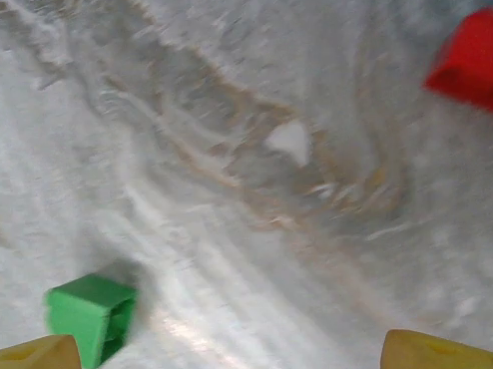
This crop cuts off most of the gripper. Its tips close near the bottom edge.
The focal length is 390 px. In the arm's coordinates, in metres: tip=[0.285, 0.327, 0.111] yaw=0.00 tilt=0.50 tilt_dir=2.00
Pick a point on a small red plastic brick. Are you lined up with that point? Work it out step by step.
Small red plastic brick: pixel (490, 65)
Going straight down, the gripper lands at: (274, 281)
Offset right in the image ~ 0.081 m
Offset up in the image ~ 0.083 m
Image right, in the arm's axes = (cos(yaw), sin(yaw)) = (cos(0.00), sin(0.00)) = (1.000, 0.000)
Image up, in the arm's axes = (-sin(yaw), cos(yaw)) = (0.000, 1.000)
Move = offset right * image right + offset up * image up = 0.081 * (1.000, 0.000) + 0.083 * (0.000, 1.000) = (0.081, 0.083) m
New position = tip + move = (0.285, 0.327) + (0.081, 0.083) = (0.366, 0.410) m
Length of the move = sqrt(0.081**2 + 0.083**2) = 0.116 m
Lined up (within 0.02 m)? 0.116 >= 0.02, so no
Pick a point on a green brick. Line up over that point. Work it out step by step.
Green brick: pixel (91, 308)
Going straight down, the gripper lands at: (274, 281)
Offset right in the image ~ -0.076 m
Offset up in the image ~ -0.008 m
Image right, in the arm's axes = (cos(yaw), sin(yaw)) = (cos(0.00), sin(0.00)) = (1.000, 0.000)
Image up, in the arm's axes = (-sin(yaw), cos(yaw)) = (0.000, 1.000)
Move = offset right * image right + offset up * image up = -0.076 * (1.000, 0.000) + (-0.008) * (0.000, 1.000) = (-0.076, -0.008) m
New position = tip + move = (0.285, 0.327) + (-0.076, -0.008) = (0.209, 0.319) m
Length of the move = sqrt((-0.076)**2 + (-0.008)**2) = 0.076 m
Lined up already (within 0.02 m)? 0.076 >= 0.02, so no
